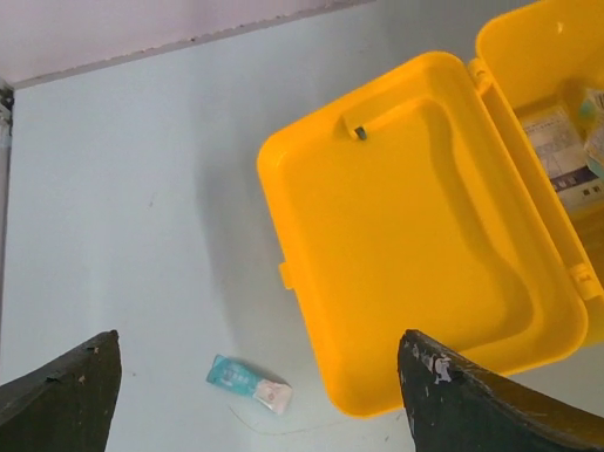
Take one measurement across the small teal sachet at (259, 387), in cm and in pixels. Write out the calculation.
True size ≈ 7.2 cm
Edges: (212, 366), (288, 401)
Size in the image = √((288 − 212)² + (401 − 366)²) = 84 px
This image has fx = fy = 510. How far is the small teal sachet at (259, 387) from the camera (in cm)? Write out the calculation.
Distance from the camera = focal length × true size ÷ size in the image = 510 × 7.2 ÷ 84 = 43.7 cm
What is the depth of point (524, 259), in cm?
30.3
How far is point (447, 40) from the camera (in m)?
0.470
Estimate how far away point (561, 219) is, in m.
0.287
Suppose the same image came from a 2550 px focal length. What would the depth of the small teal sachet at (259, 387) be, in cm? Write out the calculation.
Distance from the camera = focal length × true size ÷ size in the image = 2550 × 7.2 ÷ 84 = 218.6 cm
